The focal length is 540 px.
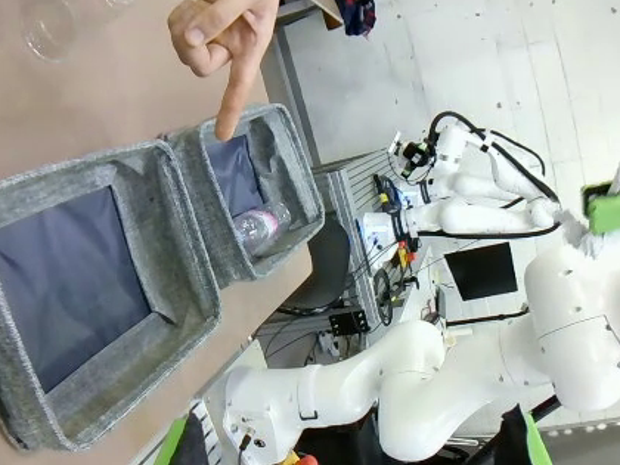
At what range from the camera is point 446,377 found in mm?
772

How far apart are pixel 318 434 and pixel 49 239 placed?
7.444ft

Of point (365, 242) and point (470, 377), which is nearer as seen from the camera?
point (470, 377)

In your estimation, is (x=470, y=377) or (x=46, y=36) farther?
(x=470, y=377)

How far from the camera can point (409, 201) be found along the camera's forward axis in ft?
7.359

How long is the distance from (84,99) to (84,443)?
376 millimetres

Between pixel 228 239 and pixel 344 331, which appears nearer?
pixel 228 239

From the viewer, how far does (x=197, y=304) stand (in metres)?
0.617

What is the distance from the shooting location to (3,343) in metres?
0.343

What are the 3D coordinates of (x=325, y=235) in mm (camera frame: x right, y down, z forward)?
(51, 9, 1781)

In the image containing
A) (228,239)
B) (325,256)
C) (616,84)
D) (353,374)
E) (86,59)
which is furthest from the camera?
(616,84)

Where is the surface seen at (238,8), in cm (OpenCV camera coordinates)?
(-5.6, -17.5, 39.1)

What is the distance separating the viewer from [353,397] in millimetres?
874

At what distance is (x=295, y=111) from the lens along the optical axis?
145.51 inches

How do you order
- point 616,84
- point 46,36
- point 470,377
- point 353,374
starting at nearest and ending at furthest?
point 46,36 < point 470,377 < point 353,374 < point 616,84

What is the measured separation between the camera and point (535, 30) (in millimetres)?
3025

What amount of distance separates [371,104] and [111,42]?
3.046 m

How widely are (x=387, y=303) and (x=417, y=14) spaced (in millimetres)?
2079

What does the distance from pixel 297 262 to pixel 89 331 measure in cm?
56.4

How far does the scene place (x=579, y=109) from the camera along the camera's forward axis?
3.040 meters

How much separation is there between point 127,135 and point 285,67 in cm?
321.1

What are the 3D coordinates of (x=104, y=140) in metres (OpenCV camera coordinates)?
(-0.237, -0.109, 0.586)

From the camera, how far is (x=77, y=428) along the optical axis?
1.396ft
